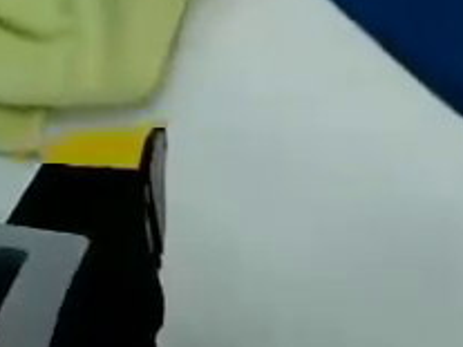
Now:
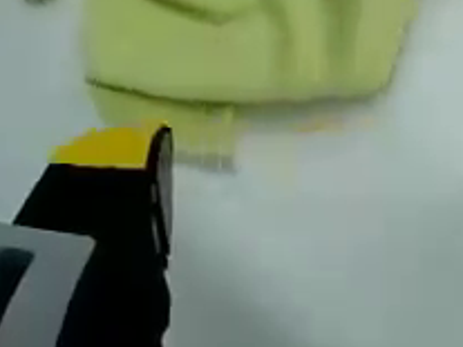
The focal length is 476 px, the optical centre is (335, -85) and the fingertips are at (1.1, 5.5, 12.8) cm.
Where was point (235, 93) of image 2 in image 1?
[49, 100]
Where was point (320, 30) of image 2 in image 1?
[103, 49]
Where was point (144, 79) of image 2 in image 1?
out of view
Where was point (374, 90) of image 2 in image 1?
[141, 99]
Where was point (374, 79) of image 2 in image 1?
[140, 90]
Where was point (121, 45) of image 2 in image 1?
out of view
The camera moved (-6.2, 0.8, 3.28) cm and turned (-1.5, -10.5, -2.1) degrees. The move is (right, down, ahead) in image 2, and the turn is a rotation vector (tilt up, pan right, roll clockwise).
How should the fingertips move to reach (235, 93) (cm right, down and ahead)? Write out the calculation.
In image 1: (49, 100)
Lens distortion: too large to triangulate
Depth ≈ 16.2 cm
Right of the camera ≈ -3.6 cm
Down from the camera ≈ 6.5 cm
From the fingertips = (right, down, depth) − fingertips = (-3.6, 6.5, 16.2) − (1.1, 5.5, 12.8) = (-4.7, 1.0, 3.4) cm
Would closing now pinch that exact spot? no
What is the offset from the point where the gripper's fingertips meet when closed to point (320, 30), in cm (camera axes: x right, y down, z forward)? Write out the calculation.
In image 1: (103, 49)
Lens distortion: too large to triangulate
Depth ≈ 16.9 cm
Right of the camera = (x − centre x) × depth ÷ focal length = (320 − 335) × 16.9 ÷ 476 = -0.5 cm
Down from the camera = (y − centre y) × depth ÷ focal length = (30 − (-85)) × 16.9 ÷ 476 = 4.1 cm
From the fingertips = (right, down, depth) − fingertips = (-0.5, 4.1, 16.9) − (1.1, 5.5, 12.8) = (-1.6, -1.4, 4.1) cm
Would closing now pinch that exact spot? no
